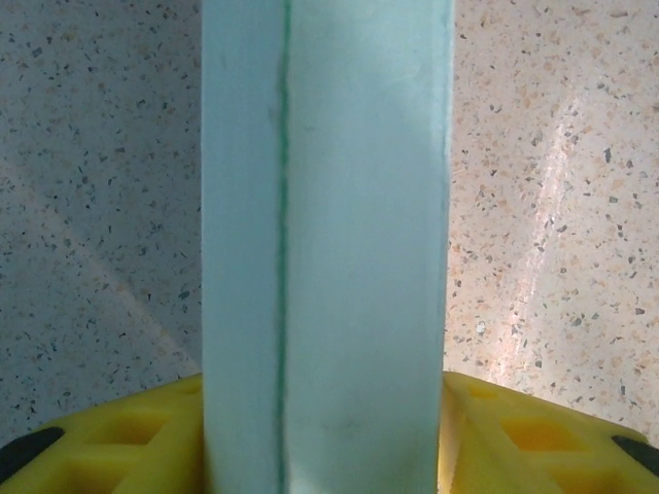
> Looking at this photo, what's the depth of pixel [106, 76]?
17.2 centimetres
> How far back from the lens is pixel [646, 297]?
16.1 centimetres
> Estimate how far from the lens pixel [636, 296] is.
16.1 centimetres
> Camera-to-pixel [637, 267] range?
16.0 centimetres
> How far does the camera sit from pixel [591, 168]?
16.0 centimetres
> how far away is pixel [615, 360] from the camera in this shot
16.3 centimetres
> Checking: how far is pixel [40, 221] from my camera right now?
17.7 centimetres
